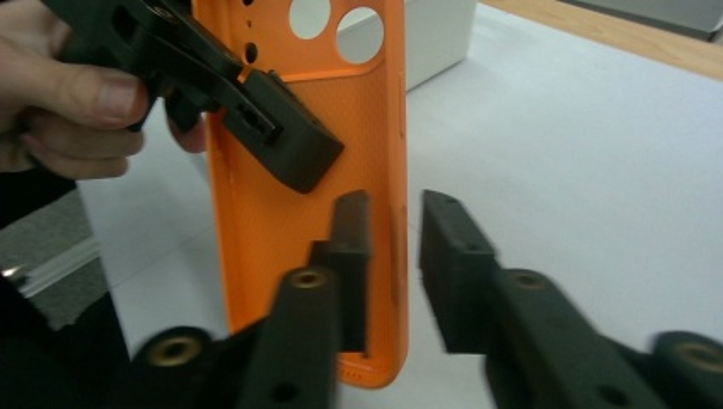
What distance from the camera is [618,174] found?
0.28m

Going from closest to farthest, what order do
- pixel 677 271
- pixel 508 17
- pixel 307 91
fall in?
pixel 307 91, pixel 677 271, pixel 508 17

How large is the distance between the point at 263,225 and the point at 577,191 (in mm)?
232

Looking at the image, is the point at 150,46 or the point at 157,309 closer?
the point at 150,46

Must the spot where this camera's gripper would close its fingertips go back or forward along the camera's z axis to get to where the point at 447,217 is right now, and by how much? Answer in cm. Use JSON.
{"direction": "back", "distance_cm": 2.4}

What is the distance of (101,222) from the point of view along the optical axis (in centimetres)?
31.3

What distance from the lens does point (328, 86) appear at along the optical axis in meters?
0.13

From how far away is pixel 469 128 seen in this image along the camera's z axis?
0.33 meters

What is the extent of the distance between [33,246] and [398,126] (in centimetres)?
152.7

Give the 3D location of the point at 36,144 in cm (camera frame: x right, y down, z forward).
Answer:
(-14.0, -2.6, 15.9)

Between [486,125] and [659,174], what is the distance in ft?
0.43

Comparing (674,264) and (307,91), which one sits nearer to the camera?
(307,91)

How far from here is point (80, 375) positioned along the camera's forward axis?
30.9cm

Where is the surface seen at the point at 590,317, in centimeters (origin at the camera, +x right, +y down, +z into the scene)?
(13.4, 6.6, 21.4)

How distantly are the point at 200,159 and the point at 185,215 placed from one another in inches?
2.60

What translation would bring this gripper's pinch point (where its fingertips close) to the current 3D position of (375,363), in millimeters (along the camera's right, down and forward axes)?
(-3, 51, 22)

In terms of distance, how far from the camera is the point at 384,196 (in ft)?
0.43

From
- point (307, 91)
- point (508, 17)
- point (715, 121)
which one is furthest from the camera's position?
point (508, 17)

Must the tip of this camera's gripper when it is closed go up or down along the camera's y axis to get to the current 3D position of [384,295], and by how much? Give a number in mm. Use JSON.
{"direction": "down", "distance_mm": 26}

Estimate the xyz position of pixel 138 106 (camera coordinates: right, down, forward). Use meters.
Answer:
(-0.080, -0.035, 0.133)

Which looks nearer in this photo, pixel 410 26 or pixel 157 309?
pixel 157 309

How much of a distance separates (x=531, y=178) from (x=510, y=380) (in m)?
0.25

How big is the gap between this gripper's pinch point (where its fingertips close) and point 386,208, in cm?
1.9

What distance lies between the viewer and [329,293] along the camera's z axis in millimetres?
66

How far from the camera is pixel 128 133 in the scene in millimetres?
173

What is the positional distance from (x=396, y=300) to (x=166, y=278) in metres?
0.22

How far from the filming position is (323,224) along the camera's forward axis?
0.463 feet
